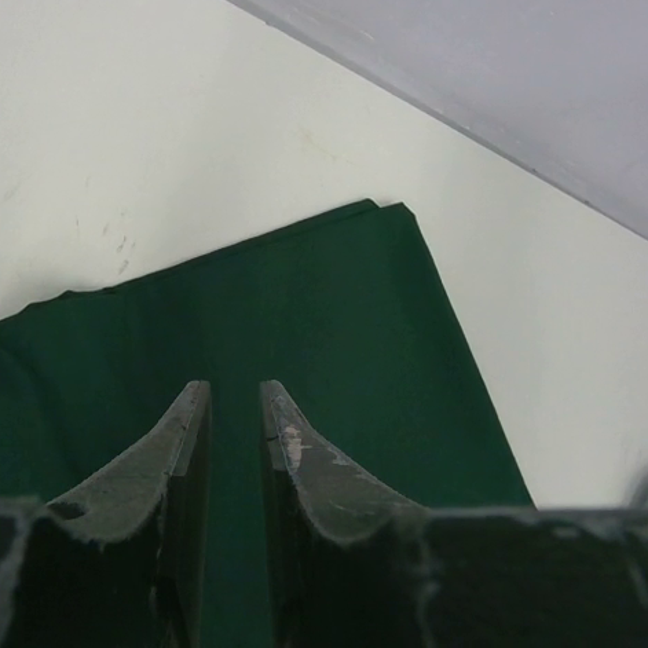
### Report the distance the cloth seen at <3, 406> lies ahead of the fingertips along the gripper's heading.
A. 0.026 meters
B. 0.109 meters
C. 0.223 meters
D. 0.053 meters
B

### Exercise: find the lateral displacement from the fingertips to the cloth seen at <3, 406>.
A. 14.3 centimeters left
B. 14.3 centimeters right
A

